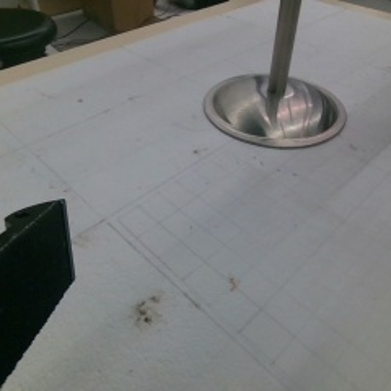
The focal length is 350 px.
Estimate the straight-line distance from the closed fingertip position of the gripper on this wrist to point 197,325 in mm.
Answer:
113

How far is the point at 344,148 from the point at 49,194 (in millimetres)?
259

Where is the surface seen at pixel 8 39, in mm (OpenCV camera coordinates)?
(-543, -454, 1040)

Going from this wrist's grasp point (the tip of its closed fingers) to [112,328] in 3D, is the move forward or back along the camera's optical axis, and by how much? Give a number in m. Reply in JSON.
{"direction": "forward", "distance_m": 0.088}

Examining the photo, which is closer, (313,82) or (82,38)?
(313,82)

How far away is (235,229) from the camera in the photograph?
25.5 centimetres

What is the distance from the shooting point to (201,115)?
0.365 m

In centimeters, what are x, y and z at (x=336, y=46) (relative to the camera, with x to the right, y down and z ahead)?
(20.2, -21.4, 49.9)

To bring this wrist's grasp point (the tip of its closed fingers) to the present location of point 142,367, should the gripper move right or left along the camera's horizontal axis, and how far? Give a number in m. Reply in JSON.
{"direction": "left", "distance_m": 0.041}

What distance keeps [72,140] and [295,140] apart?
207 mm

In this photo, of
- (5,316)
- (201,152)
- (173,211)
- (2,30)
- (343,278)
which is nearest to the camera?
(5,316)

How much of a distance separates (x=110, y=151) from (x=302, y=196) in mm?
172

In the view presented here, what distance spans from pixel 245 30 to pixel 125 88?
0.809 feet

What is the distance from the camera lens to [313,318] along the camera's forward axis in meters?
0.205

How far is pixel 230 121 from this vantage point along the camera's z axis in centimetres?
34.8

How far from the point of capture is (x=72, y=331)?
200mm

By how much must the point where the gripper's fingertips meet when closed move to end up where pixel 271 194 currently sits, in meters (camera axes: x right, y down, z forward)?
(0.047, -0.008, 0.166)

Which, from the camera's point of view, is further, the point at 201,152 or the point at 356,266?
the point at 201,152

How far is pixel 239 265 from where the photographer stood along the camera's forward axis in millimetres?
233

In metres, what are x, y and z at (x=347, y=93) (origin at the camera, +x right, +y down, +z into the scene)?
(0.175, -0.117, 0.399)

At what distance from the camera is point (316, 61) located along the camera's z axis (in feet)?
1.517

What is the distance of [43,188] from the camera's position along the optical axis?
0.285 m

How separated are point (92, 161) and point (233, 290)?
0.169 metres

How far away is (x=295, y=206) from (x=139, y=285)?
132mm

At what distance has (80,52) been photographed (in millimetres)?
474

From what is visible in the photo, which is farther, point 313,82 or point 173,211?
point 313,82

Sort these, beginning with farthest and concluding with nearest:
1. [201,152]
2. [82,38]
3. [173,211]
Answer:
[82,38]
[201,152]
[173,211]
